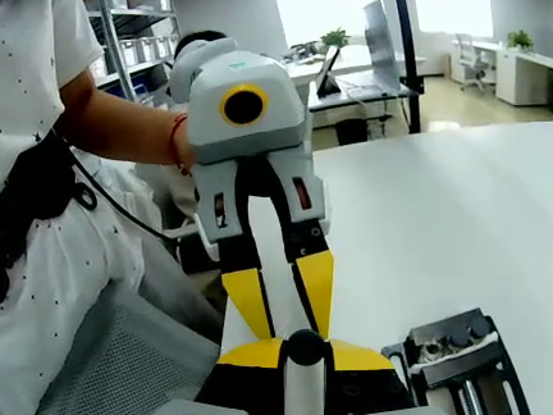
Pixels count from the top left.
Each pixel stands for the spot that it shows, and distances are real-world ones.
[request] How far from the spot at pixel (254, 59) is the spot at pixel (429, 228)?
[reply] I get 351 millimeters.
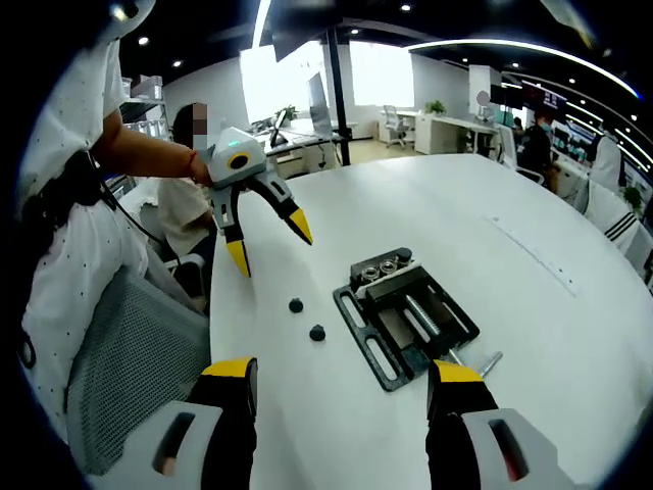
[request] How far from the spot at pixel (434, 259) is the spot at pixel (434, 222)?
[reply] I get 120 millimeters.
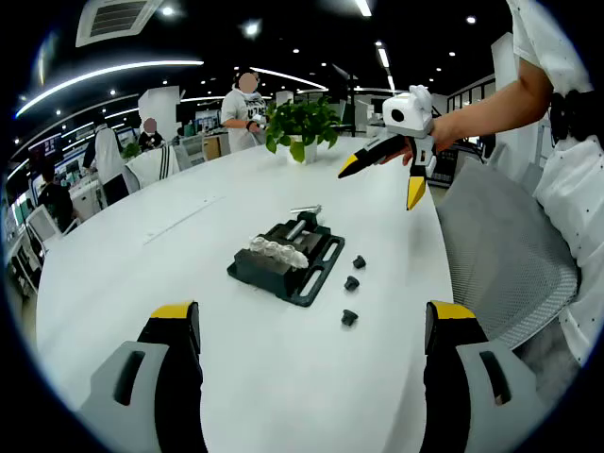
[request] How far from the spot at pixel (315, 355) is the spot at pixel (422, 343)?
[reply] I get 121 millimeters.
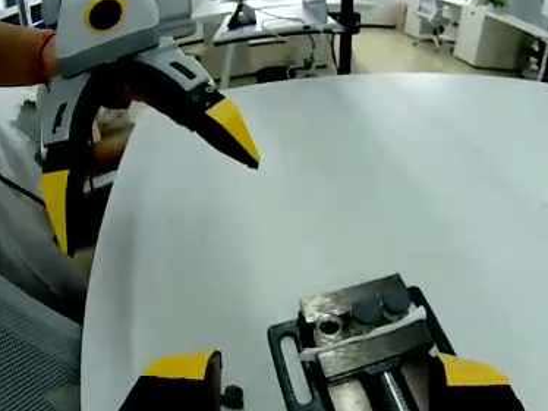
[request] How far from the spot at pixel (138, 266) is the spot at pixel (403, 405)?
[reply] I get 275 millimeters.
